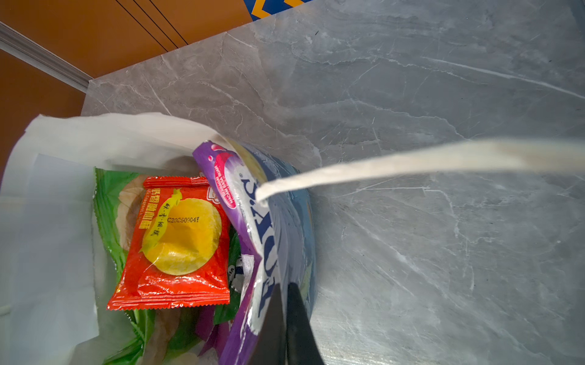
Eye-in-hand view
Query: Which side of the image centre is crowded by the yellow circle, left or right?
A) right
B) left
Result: B)
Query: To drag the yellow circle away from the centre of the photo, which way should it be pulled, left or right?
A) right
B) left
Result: B)
